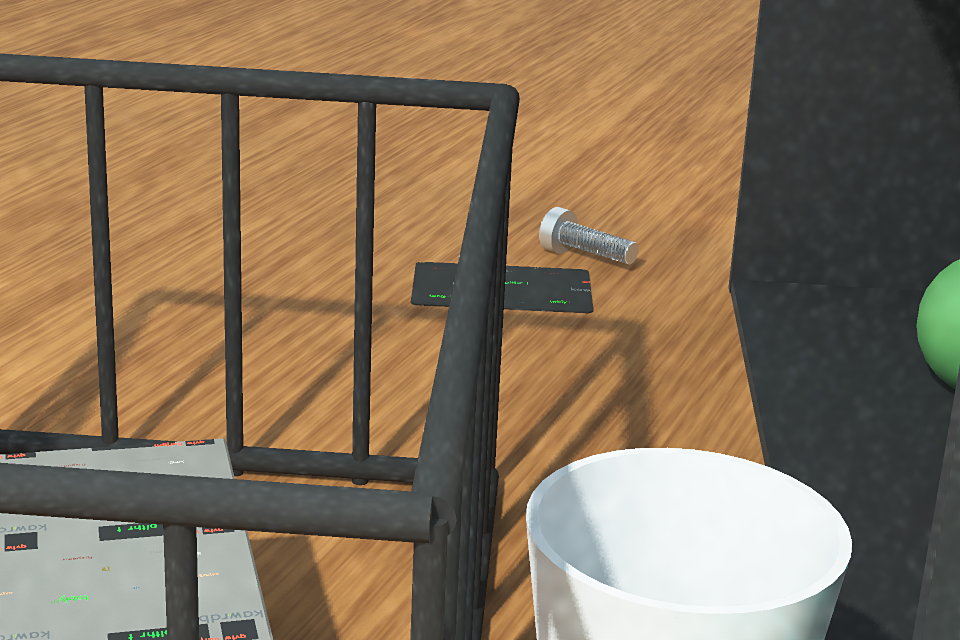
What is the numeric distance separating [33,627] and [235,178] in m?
0.210

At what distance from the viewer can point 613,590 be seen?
40.4cm

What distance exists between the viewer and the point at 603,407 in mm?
704

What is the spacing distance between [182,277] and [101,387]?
19.3cm

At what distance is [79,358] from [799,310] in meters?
0.327

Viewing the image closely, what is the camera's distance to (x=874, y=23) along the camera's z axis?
77.0 centimetres

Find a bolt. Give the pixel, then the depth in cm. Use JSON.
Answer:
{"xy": [570, 234], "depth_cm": 85.3}

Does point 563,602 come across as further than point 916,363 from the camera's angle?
No

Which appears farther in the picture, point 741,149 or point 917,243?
point 741,149

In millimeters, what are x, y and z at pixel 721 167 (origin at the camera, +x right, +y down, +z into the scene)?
(143, -91, 1008)

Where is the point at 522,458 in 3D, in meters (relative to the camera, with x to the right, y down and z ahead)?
(0.017, 0.054, 0.660)

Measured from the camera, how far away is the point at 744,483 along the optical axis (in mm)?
467

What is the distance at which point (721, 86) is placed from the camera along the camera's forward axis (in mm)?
1174

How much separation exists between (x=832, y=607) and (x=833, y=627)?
13.1 cm

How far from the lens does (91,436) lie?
2.092ft

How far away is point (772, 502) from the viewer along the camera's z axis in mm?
462

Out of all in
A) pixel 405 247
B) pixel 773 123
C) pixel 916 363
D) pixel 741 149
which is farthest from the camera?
pixel 741 149

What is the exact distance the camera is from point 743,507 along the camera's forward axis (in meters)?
0.468
